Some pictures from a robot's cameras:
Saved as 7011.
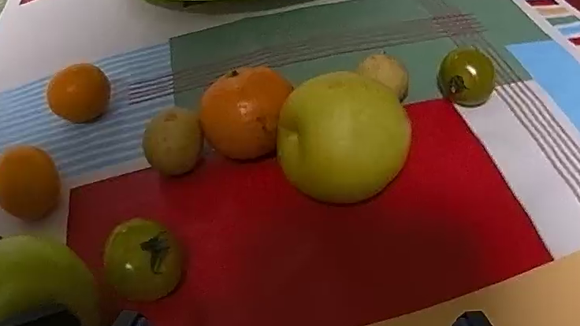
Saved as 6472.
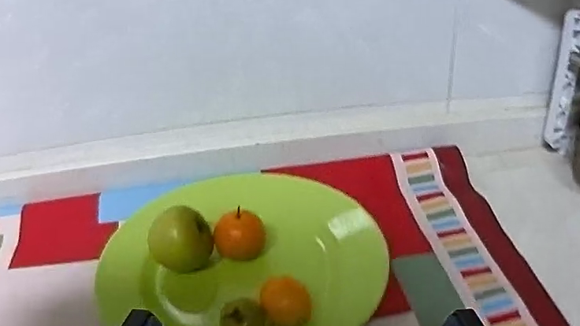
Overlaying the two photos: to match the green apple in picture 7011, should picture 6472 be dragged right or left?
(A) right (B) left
A
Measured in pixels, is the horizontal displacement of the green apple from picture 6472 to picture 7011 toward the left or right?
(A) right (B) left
A
